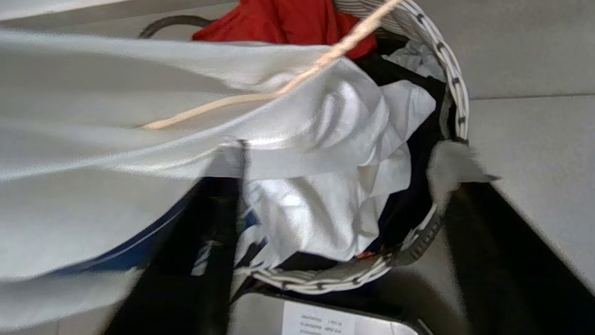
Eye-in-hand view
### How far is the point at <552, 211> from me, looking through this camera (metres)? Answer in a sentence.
That's 0.660 m.

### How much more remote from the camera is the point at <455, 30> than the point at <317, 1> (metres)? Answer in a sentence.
Depth difference is 0.291 m.

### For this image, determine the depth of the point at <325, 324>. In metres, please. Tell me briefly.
Looks like 0.540 m.

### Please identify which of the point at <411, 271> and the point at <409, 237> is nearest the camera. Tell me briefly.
Going with the point at <409, 237>.

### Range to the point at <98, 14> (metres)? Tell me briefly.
About 1.000 m.

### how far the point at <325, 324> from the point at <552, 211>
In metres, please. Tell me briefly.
Around 0.425 m, point to point.

